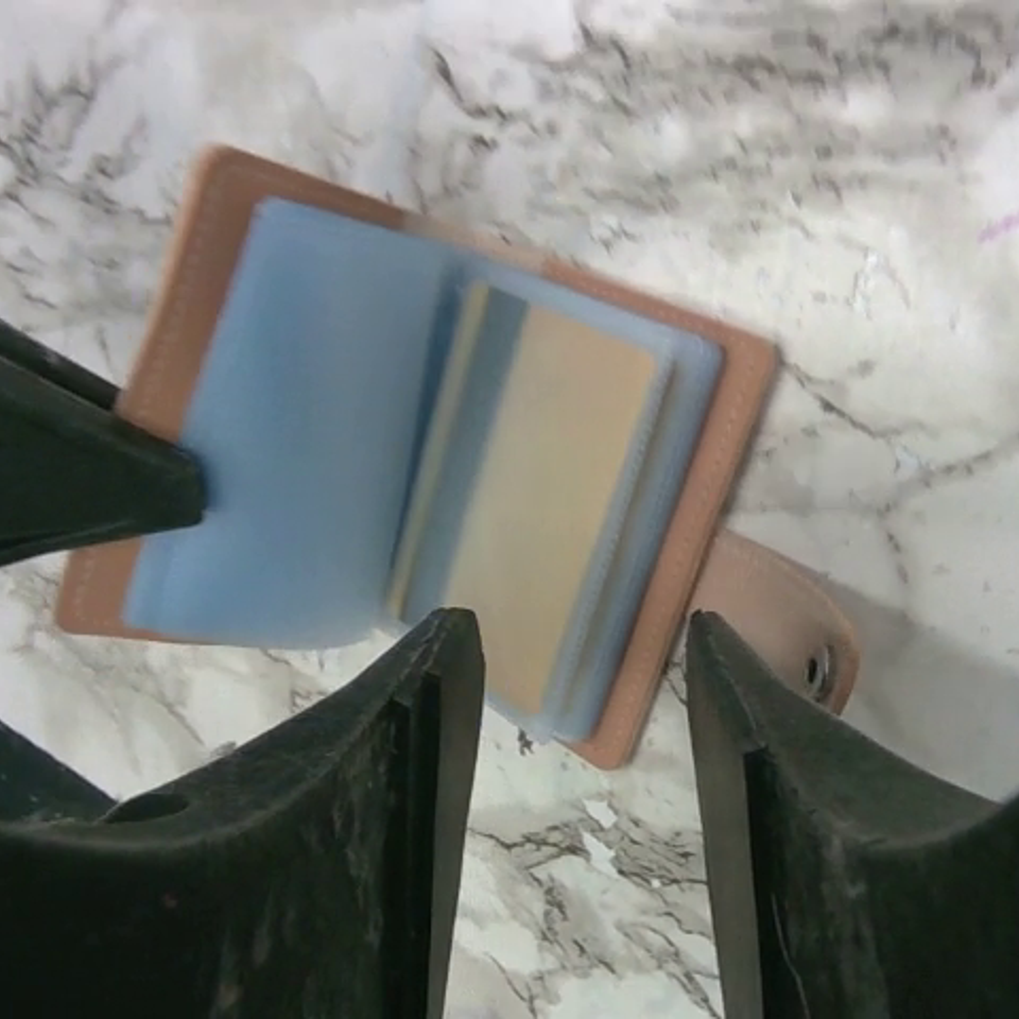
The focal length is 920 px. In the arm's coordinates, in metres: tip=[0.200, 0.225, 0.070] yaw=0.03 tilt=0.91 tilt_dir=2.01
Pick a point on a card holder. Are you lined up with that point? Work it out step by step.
Card holder: pixel (323, 482)
Where the gripper would land if lowered straight down: (705, 588)
Offset right in the image ≈ -0.069 m
Offset up in the image ≈ 0.023 m
Image right, in the arm's axes = (cos(yaw), sin(yaw)) = (cos(0.03), sin(0.03)) = (1.000, 0.030)
Image up, in the arm's axes = (-sin(yaw), cos(yaw)) = (-0.030, 1.000)
Move = offset right × image right + offset up × image up = -0.069 × (1.000, 0.030) + 0.023 × (-0.030, 1.000) = (-0.070, 0.021) m
Target = tip + move = (0.200, 0.225) + (-0.070, 0.021) = (0.130, 0.246) m
Distance to move = √((-0.070)² + 0.021²) = 0.073 m
Lined up (within 0.02 m)? 0.073 ≥ 0.02, so no
